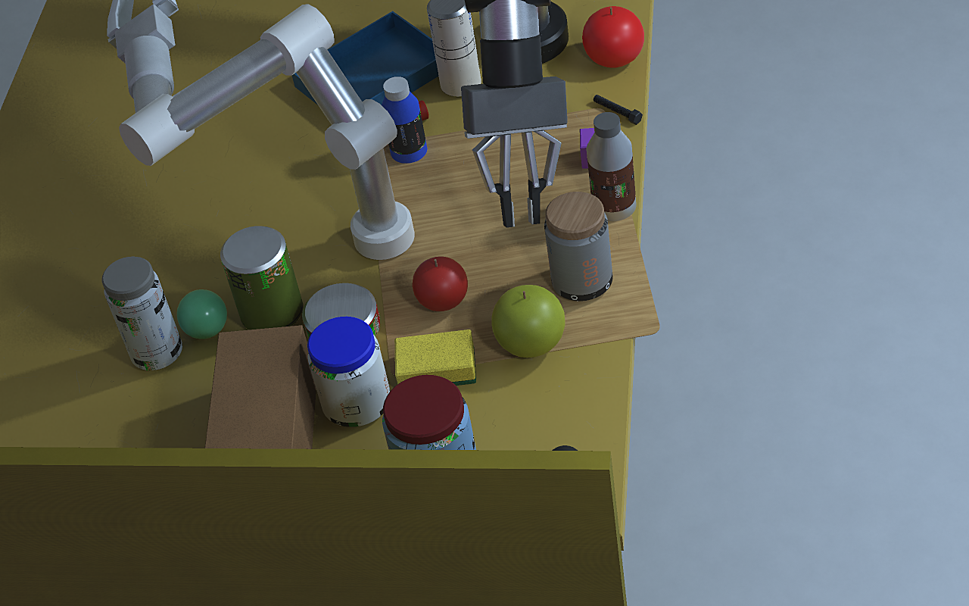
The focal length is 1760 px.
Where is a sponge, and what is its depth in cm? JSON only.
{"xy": [437, 357], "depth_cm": 191.9}
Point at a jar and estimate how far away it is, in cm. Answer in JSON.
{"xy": [578, 246], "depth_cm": 191.8}
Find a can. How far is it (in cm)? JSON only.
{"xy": [453, 45], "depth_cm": 218.9}
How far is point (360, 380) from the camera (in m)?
1.849
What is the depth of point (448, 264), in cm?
197.5
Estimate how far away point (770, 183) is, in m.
3.007
